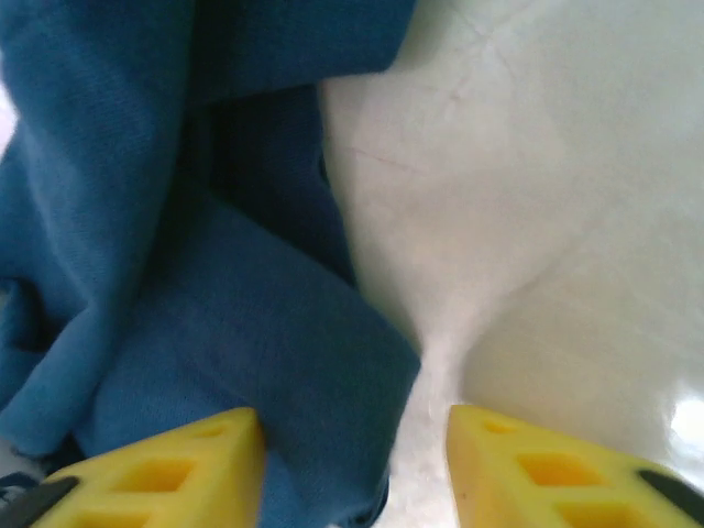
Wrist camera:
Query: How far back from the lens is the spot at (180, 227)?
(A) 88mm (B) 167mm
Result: A
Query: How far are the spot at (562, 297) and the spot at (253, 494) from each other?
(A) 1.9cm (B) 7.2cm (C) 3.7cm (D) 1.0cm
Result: B
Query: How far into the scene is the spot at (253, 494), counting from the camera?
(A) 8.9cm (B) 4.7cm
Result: A
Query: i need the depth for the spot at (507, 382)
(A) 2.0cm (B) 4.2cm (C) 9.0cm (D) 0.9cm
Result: C
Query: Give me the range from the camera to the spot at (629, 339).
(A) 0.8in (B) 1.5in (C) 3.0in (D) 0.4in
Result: C
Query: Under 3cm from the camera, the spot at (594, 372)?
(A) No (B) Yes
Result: A
